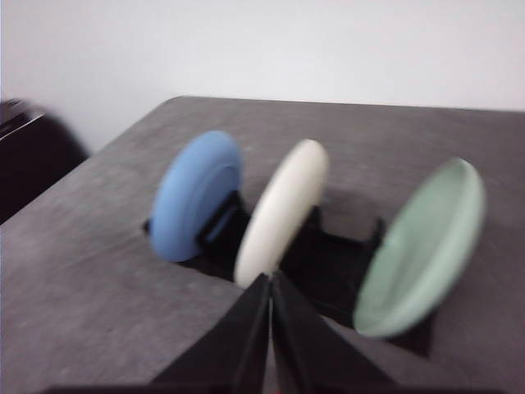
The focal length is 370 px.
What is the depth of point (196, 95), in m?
1.069
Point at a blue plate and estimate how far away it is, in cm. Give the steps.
Location: (199, 180)
Edge pixels: (157, 254), (229, 136)
Size in the image = sqrt((229 - 157)^2 + (254 - 136)^2) = 138 px
Actual size ≈ 18.4 cm
Depth = focal length * actual size / size in the image = 370 * 18.4 / 138 = 49.3 cm
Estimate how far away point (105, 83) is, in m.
1.272
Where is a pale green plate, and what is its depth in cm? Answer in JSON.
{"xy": [422, 256], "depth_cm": 41.8}
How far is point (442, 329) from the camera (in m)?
0.404
